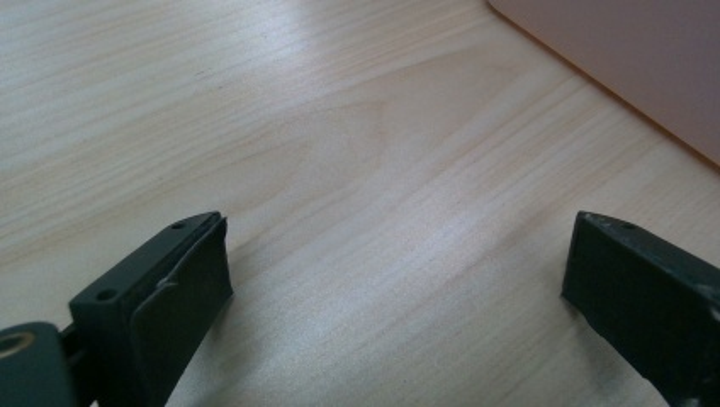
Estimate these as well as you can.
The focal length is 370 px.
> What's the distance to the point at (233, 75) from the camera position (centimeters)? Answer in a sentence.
The estimated depth of the point at (233, 75) from the camera is 13.5 centimeters.
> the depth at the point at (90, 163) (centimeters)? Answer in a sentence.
The range from the camera to the point at (90, 163) is 11.7 centimeters.
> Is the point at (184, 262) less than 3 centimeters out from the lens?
no
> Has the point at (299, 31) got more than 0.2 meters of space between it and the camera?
no
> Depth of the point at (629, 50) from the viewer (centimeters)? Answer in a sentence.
The z-distance from the camera to the point at (629, 50) is 11.7 centimeters.
